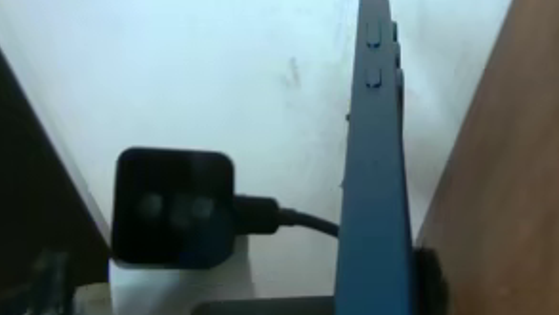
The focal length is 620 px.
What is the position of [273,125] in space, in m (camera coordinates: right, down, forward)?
(-0.003, -0.030, 0.586)

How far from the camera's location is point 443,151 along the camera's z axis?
65.3cm

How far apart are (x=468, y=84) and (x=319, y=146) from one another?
15.9 centimetres

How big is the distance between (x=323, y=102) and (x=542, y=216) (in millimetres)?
219

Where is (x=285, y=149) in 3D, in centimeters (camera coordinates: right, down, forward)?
(0.9, -0.8, 62.2)

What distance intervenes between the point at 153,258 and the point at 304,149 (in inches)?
15.96

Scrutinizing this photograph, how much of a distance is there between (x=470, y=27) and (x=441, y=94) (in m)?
0.088

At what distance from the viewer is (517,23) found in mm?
461

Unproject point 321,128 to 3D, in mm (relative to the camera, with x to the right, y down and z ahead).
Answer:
(43, -28, 599)

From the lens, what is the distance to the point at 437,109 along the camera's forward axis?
590 millimetres

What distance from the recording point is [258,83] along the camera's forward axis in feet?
1.747

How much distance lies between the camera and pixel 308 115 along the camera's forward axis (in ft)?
1.901

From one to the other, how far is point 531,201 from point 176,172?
13.18 inches

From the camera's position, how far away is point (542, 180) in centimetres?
44.6

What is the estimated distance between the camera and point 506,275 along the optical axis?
0.538 meters

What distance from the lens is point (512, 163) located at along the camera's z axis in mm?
498

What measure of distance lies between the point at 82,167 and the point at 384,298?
0.568 metres

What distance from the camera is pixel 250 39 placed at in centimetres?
48.7
